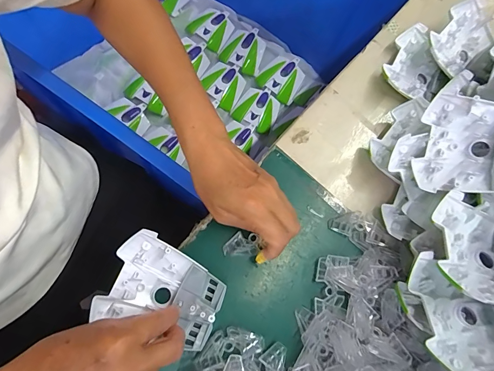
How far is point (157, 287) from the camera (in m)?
0.298
